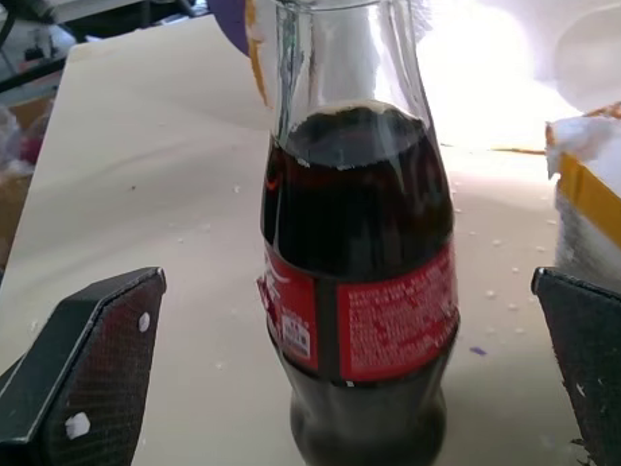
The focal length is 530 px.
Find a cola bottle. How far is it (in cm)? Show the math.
Location: (357, 284)
Edges: (262, 215), (451, 215)
Span in pixels = 451 - 262 = 189 px
Real span ≈ 4.8 cm
Distance from the camera = focal length × real span / span in pixels = 530 × 4.8 / 189 = 13.5 cm
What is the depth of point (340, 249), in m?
0.124
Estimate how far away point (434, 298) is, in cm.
13.5
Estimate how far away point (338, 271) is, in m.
0.126
